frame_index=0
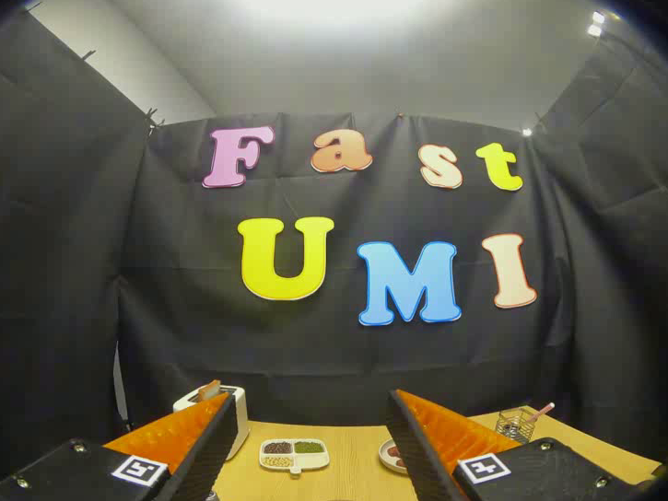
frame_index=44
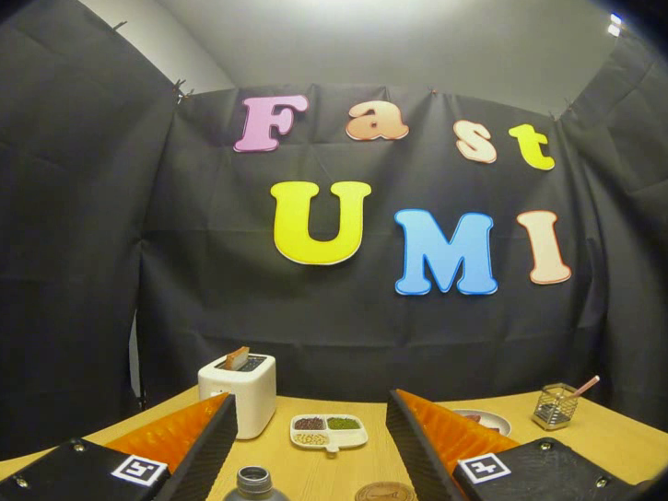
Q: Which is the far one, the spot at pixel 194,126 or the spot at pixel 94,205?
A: The spot at pixel 194,126.
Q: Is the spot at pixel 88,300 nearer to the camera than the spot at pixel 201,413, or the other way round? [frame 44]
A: The spot at pixel 201,413.
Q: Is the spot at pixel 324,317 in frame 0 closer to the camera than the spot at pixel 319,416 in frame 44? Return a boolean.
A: False
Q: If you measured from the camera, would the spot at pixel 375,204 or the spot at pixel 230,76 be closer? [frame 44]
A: The spot at pixel 375,204.
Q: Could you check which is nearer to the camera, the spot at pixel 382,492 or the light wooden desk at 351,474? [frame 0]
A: The spot at pixel 382,492.
